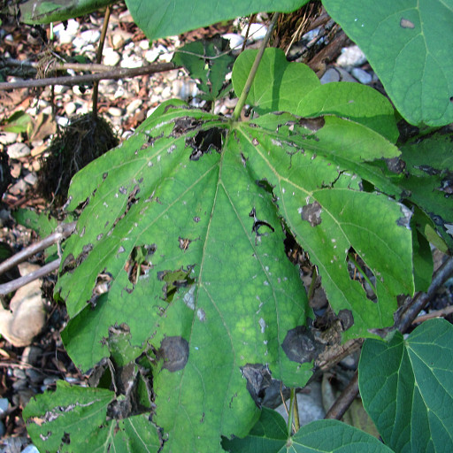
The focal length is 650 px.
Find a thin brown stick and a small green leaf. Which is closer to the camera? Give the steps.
Thin brown stick: pixel (67, 79), depth ≈ 52.5 cm
Small green leaf: pixel (273, 81), depth ≈ 47.5 cm
Comparison: 47.5 < 52.5
Answer: small green leaf
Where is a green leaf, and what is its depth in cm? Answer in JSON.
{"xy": [351, 106], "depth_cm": 45.0}
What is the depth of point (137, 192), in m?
0.433
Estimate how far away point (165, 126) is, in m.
0.442
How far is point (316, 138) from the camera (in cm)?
41.9
